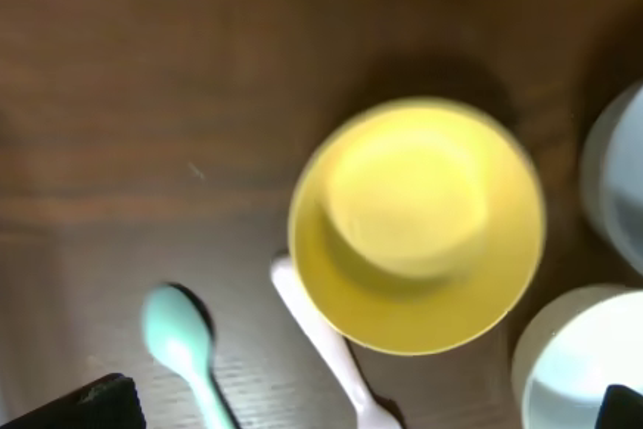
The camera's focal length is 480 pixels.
The breadth of the yellow bowl is about 12.1 centimeters.
The depth of the light blue spoon is 25.9 centimeters.
As the crow flies, the yellow bowl @ [416, 226] to the light blue spoon @ [177, 336] is 14.3 centimeters.
